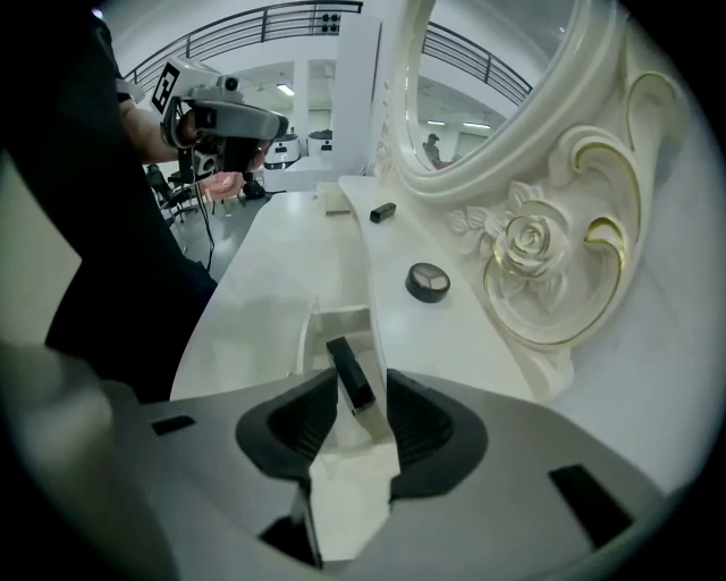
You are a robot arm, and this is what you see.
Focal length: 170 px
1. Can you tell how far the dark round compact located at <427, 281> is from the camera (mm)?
I'd say 180 mm.
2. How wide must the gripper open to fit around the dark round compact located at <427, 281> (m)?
Probably around 0.046 m.
